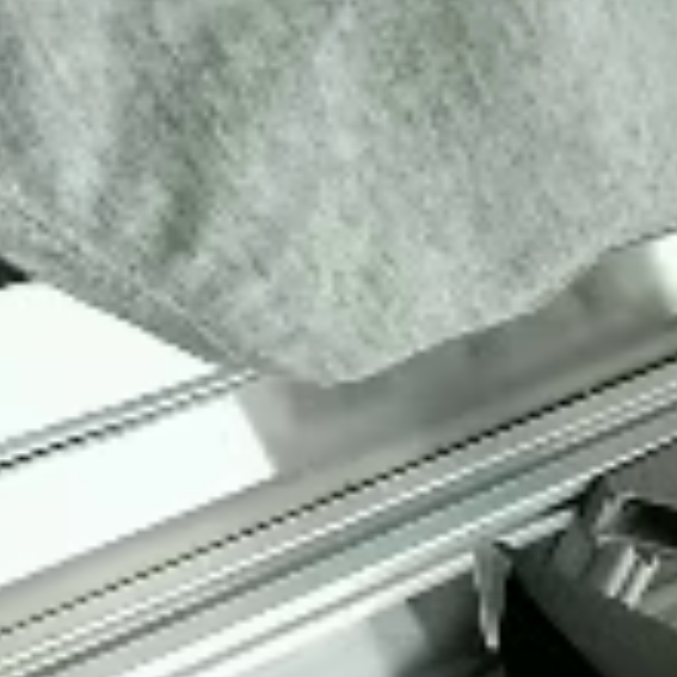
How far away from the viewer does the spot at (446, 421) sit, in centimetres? 33.1 centimetres
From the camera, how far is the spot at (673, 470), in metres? 0.358 metres
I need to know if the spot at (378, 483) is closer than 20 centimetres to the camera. No
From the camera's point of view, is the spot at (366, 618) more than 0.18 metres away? Yes
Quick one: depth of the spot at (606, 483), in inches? 13.8 inches
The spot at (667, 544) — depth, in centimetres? 35.8 centimetres
